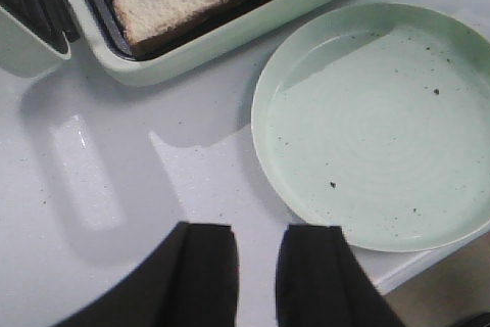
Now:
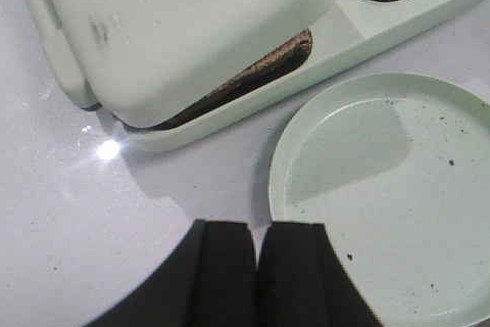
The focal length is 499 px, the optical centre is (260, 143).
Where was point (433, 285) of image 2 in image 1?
[415, 209]
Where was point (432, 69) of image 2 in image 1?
[419, 1]
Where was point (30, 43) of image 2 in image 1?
out of view
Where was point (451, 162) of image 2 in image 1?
[436, 92]
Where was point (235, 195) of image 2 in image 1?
[219, 130]
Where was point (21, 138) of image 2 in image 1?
[9, 80]
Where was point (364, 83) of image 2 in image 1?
[349, 15]
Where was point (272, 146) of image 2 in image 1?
[256, 82]
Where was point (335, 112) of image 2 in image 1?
[319, 46]
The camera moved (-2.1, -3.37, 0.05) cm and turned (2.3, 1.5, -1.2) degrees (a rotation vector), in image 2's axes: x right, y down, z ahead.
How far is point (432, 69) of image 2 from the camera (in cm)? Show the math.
Same point in image 1: (419, 1)
Lens distortion: small
Without the rotation = (419, 1) rotated by (-2.3, -1.5, 1.2) degrees = (406, 27)
Disparity in y = 27 - 69 = -42 px
Pixels from centre = 27 - 143 = -116 px
Depth = (focal length * move down - pixels from centre * move ahead) / disparity = (499 * (-3.37) - (-116) * 0.05) / (-42) = (-1681.63 - (-5.8)) / (-42) = -1675.83 / (-42) = 39.9 cm
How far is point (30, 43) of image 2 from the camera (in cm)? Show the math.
Same point in image 1: out of view, so can't triangulate
Depth ~ 43.6 cm
